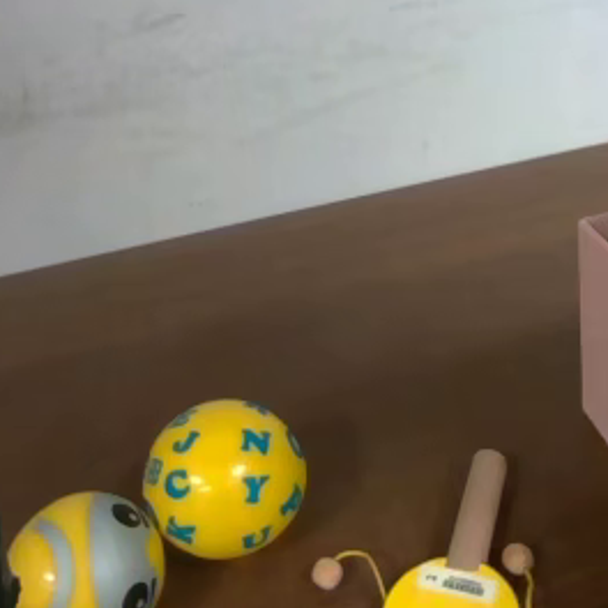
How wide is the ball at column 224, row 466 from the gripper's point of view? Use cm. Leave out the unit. 6.2
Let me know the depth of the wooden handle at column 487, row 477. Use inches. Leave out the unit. 12.3
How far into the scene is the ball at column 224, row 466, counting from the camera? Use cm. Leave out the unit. 28.1
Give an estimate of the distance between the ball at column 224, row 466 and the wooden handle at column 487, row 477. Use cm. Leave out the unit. 10.9
